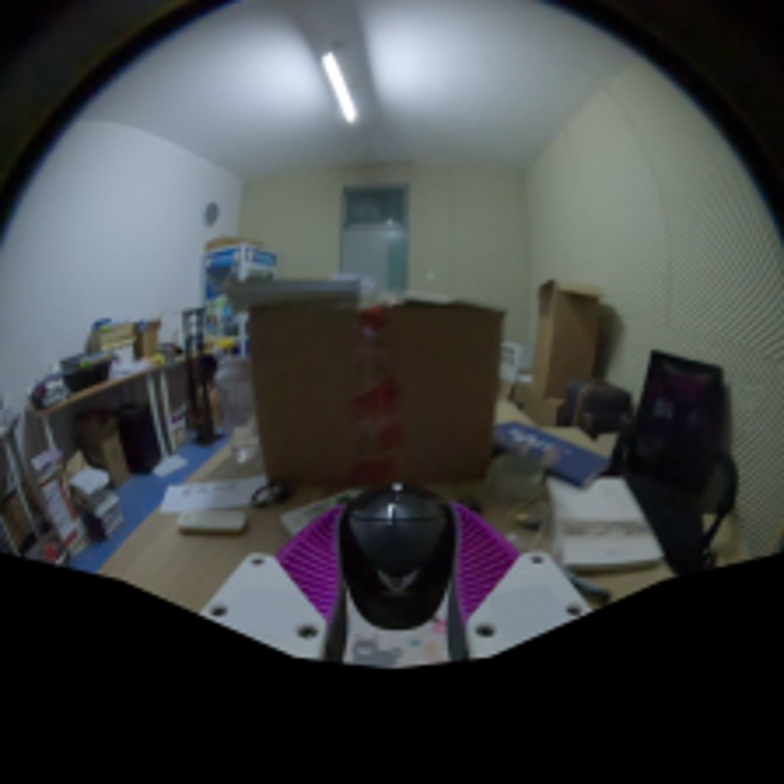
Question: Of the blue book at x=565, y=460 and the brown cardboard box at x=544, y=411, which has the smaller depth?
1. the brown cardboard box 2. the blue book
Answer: 2.

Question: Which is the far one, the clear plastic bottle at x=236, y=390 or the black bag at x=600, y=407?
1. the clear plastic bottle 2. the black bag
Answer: 2.

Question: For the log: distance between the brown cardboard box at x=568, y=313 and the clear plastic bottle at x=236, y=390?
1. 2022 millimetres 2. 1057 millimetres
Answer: 1.

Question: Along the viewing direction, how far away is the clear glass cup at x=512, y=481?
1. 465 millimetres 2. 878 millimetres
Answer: 1.

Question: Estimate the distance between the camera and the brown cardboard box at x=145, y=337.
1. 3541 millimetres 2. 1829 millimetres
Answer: 2.

